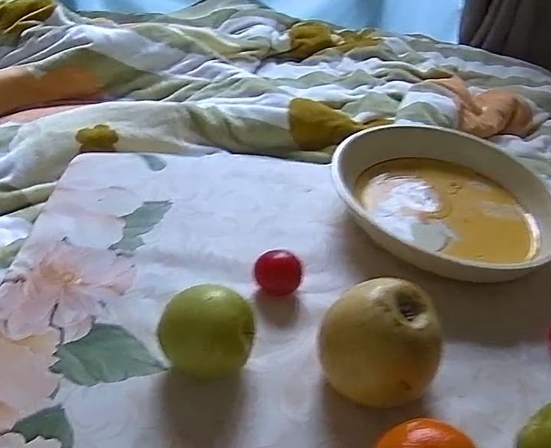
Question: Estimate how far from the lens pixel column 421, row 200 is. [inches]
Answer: 17.9 in

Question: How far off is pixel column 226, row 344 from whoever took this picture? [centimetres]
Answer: 28.6 cm

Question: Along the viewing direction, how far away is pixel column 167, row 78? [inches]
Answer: 38.8 in

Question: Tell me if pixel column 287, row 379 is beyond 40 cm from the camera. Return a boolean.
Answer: False

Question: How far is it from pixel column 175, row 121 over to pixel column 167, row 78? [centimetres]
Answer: 17.8 cm

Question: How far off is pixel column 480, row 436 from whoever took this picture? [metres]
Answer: 0.287 m

